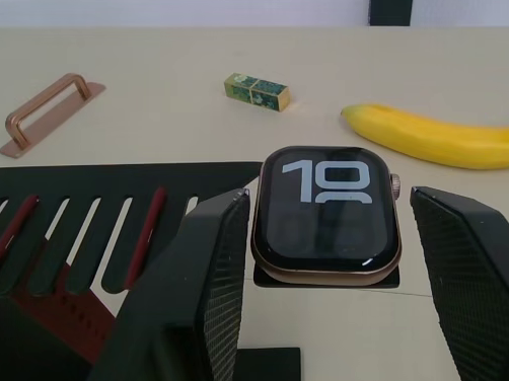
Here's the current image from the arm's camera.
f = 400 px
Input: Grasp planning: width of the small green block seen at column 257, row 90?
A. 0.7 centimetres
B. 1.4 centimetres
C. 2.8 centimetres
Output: C
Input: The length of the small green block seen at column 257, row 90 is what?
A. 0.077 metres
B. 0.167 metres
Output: A
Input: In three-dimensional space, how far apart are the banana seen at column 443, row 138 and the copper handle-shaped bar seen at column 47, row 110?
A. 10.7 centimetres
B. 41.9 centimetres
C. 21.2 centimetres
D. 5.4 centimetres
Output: B
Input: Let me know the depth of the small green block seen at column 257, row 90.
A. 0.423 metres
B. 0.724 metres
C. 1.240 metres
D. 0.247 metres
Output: A
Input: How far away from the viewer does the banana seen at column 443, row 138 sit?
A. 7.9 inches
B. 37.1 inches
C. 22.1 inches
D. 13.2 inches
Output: D
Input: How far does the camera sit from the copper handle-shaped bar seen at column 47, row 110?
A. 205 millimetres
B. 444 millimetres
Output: B
